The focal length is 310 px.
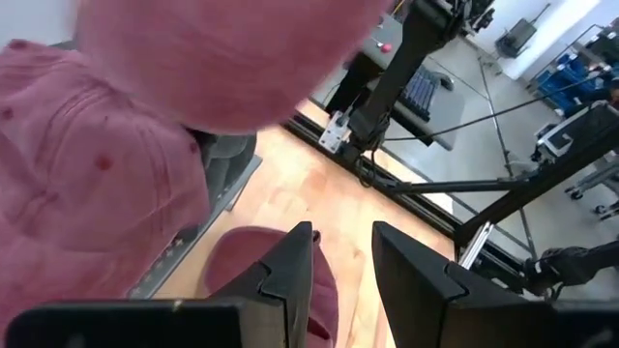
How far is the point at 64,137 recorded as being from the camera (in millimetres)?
204

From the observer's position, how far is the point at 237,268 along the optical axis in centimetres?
48.1

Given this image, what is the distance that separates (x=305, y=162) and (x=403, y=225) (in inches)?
11.18

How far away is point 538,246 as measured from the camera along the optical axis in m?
2.913

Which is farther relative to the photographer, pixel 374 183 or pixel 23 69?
pixel 374 183

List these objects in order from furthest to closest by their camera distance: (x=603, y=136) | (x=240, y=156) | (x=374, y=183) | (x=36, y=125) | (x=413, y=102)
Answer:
(x=413, y=102)
(x=374, y=183)
(x=603, y=136)
(x=240, y=156)
(x=36, y=125)

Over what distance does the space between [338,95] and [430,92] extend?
0.398m

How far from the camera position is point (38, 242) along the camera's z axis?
19.8 centimetres

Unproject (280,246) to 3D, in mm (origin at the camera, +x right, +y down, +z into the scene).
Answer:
(-9, 19, 85)

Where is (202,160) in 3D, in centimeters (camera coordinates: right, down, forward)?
(-9.8, -1.5, 28.1)

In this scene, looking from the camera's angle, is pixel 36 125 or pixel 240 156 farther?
pixel 240 156

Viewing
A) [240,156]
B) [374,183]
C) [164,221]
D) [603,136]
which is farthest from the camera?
[374,183]

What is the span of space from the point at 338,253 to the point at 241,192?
22.1 cm

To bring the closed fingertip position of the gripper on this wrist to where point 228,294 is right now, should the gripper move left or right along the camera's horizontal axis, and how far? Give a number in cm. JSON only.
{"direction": "left", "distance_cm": 2.6}

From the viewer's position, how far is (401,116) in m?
1.059

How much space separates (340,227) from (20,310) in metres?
0.519

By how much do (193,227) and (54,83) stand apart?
0.574 ft

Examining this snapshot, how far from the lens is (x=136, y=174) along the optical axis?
0.744 ft

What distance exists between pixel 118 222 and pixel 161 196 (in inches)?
1.37

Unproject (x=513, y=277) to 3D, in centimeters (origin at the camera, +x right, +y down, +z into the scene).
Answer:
(53.7, 26.9, 82.8)

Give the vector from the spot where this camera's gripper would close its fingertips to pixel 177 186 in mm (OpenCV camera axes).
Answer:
(-121, -12, 148)

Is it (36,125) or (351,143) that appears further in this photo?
(351,143)

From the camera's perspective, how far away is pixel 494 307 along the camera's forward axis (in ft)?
0.151

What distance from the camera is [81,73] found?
0.737 feet

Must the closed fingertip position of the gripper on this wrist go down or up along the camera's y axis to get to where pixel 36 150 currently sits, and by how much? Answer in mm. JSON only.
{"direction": "up", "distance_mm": 36}

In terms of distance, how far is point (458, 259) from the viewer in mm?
775

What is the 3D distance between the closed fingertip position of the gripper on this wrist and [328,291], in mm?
440
